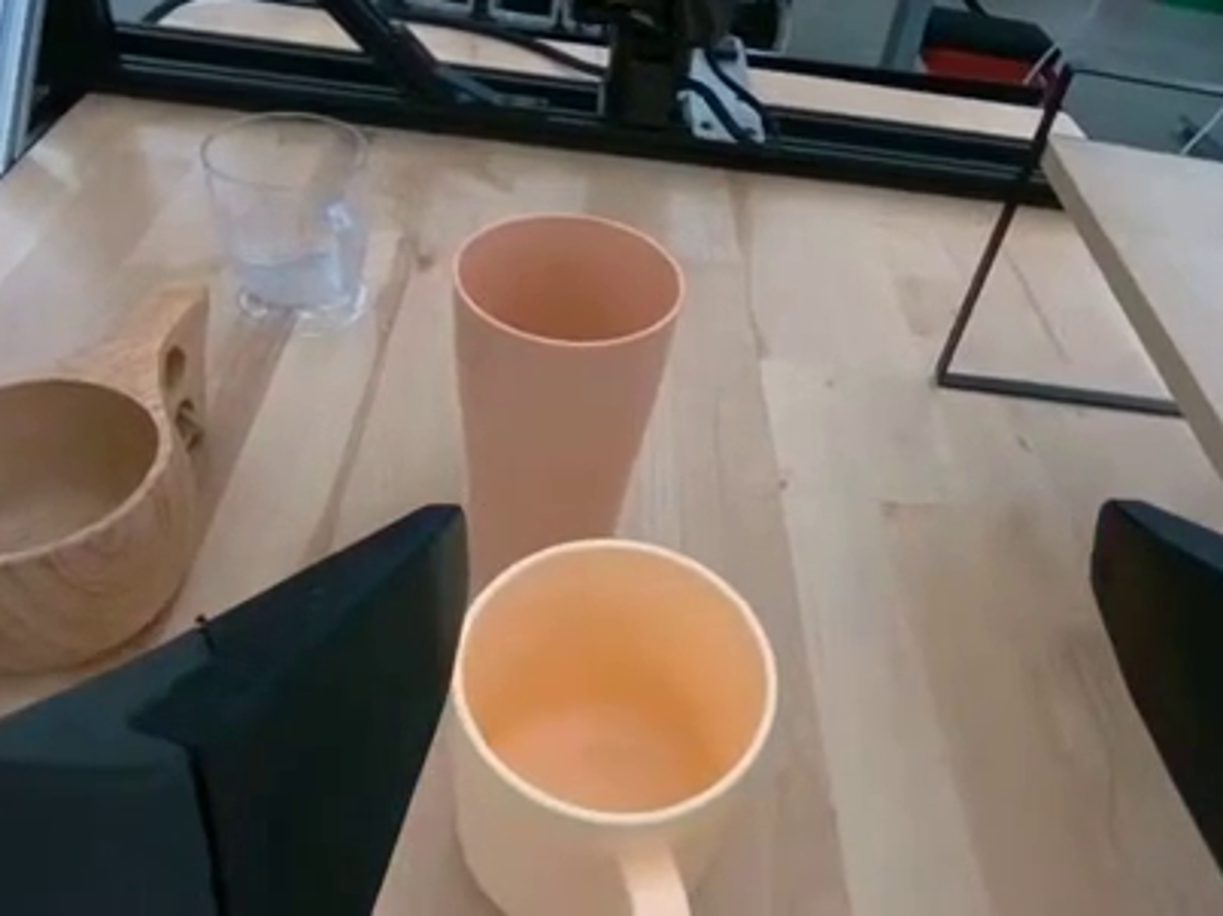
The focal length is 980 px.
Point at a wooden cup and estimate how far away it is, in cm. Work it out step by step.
Pixel: (28, 495)
Edges: (9, 385), (138, 633)
Size in pixels = √((138 − 9)² + (633 − 385)²) = 280 px
Real size ≈ 9.9 cm
Depth = focal length × real size / size in pixels = 980 × 9.9 / 280 = 34.6 cm
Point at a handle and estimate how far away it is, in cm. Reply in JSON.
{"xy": [150, 365], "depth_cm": 35.5}
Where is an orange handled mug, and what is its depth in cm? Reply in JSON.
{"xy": [614, 659], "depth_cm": 31.2}
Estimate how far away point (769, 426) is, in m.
0.48
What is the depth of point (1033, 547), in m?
0.45
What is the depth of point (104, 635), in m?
0.32
